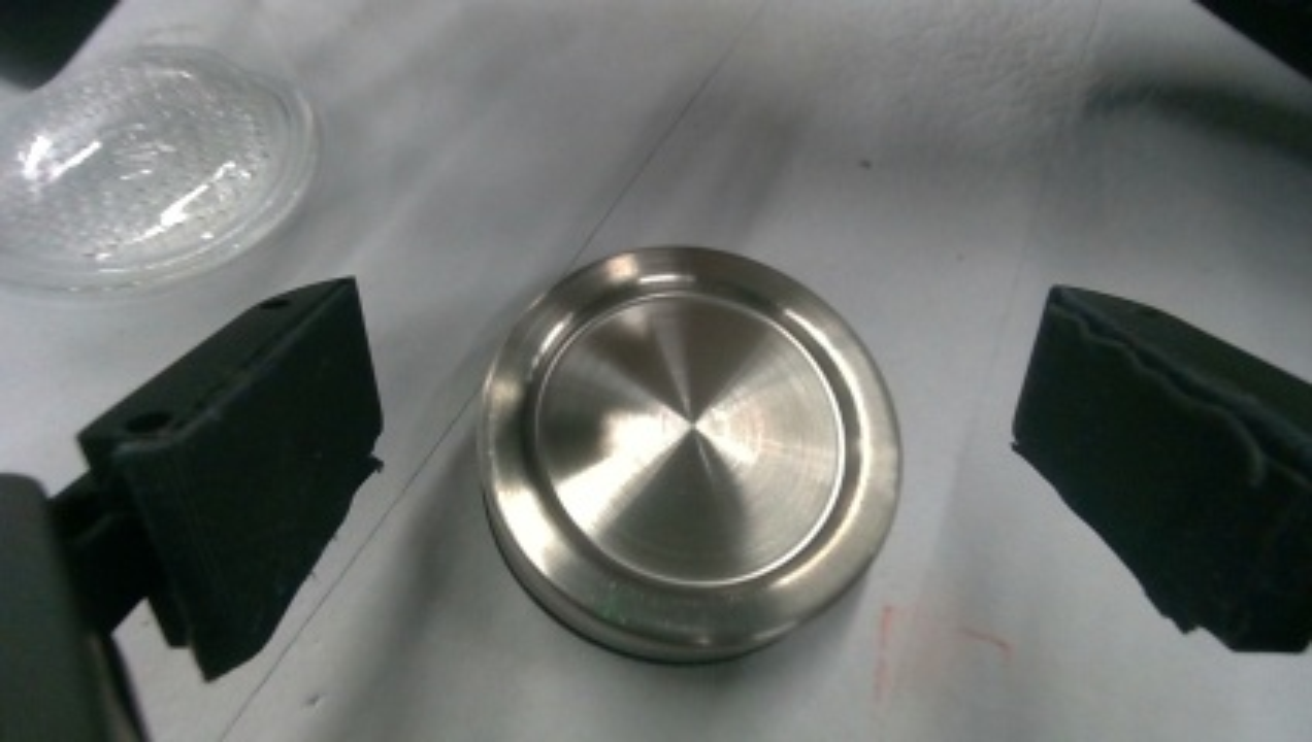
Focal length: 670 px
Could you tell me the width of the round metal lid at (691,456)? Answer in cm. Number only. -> 7.0
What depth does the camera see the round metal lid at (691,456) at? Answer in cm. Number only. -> 11.1
